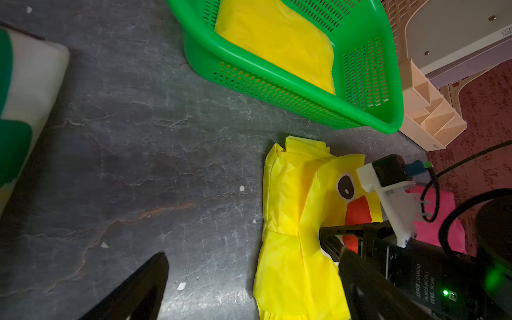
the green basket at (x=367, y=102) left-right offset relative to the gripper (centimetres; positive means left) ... -21
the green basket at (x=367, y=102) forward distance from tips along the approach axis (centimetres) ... 28
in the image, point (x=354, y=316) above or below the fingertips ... below
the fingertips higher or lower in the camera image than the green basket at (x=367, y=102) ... lower
